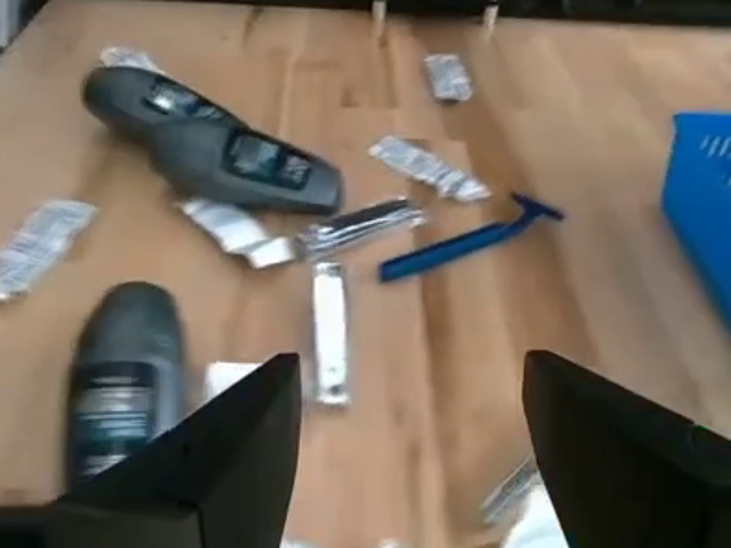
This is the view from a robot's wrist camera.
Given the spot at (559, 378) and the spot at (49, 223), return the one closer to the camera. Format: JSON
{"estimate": "spot at (559, 378)"}

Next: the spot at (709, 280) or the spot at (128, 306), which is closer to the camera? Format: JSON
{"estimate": "spot at (128, 306)"}

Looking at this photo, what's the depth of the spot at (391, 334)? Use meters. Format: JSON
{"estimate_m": 0.301}

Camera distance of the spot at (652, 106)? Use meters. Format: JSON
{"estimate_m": 0.482}

